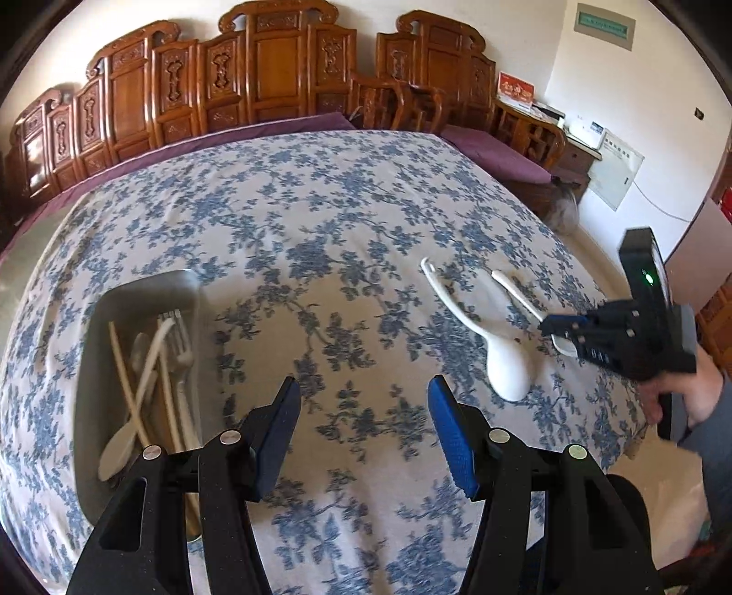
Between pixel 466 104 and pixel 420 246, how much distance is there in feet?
4.576

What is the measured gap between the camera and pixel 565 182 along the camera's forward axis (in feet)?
3.849

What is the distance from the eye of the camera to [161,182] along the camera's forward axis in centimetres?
40.2

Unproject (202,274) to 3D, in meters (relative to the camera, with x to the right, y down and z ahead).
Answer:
(-0.179, -0.040, 0.271)

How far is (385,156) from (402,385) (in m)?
0.465

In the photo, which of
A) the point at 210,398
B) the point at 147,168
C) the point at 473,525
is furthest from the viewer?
the point at 147,168

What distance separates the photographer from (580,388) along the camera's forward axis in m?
0.232

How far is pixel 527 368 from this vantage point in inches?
8.62

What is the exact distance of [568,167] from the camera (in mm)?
1090

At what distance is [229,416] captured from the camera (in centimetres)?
18.9

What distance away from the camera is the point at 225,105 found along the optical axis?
33.56 inches

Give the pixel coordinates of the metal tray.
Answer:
[137, 302]

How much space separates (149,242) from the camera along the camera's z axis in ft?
0.963

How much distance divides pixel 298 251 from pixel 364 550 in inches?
11.44

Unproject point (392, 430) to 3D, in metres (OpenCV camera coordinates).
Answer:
(0.020, 0.090, 0.199)

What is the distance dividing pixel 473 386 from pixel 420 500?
108mm

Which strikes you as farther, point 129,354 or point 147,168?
point 147,168

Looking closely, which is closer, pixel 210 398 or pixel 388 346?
pixel 210 398
